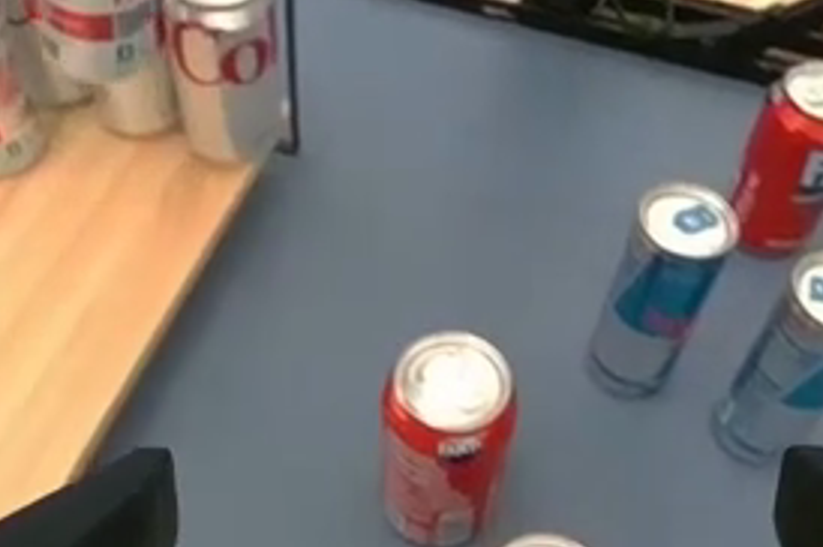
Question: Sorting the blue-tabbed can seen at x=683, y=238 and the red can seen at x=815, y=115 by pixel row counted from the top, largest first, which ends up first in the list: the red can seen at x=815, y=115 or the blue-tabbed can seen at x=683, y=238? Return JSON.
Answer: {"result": "the blue-tabbed can"}

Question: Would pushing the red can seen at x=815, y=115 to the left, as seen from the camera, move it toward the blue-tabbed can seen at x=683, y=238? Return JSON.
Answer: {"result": "yes"}

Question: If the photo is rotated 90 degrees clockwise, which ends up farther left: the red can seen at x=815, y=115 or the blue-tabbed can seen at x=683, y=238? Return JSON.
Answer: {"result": "the blue-tabbed can"}

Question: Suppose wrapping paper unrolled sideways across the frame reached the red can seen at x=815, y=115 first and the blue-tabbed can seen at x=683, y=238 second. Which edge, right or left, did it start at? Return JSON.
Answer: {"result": "right"}

